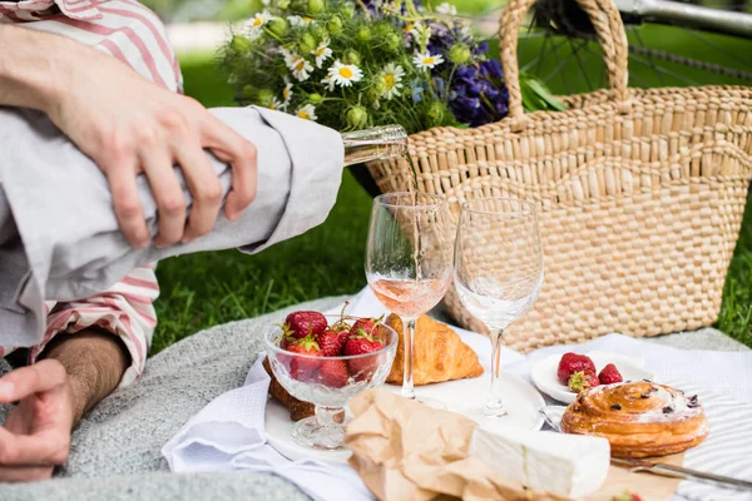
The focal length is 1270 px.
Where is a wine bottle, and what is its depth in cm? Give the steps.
Location: (375, 144)
Opposite edges: (345, 149), (406, 138)
Span in the image = sqrt((406 - 345)^2 + (149 - 138)^2) = 62 px
Real span: about 5.8 cm
Distance = focal length * real span / span in the image = 1270 * 5.8 / 62 = 118.8 cm
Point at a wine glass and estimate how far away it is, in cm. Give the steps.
Location: (496, 273)
Opposite edges: (491, 416), (501, 198)
Span in the image = sqrt((501 - 491)^2 + (416 - 198)^2) = 218 px
Real span: about 19.6 cm
Distance = focal length * real span / span in the image = 1270 * 19.6 / 218 = 114.2 cm
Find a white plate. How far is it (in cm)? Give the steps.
Location: (440, 392)
Opposite edges: (267, 435), (538, 395)
Span in the image = sqrt((538 - 267)^2 + (435 - 395)^2) = 274 px
Real span: about 26.2 cm
Distance = focal length * real span / span in the image = 1270 * 26.2 / 274 = 121.4 cm
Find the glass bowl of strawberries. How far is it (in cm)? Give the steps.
Location: (329, 367)
Opposite edges: (301, 444), (347, 317)
Span in the image = sqrt((347 - 301)^2 + (444 - 317)^2) = 135 px
Real span: about 11.7 cm
Distance = focal length * real span / span in the image = 1270 * 11.7 / 135 = 110.1 cm
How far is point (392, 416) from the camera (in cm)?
105.6
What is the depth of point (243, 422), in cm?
111.4
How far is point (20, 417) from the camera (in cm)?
110.1
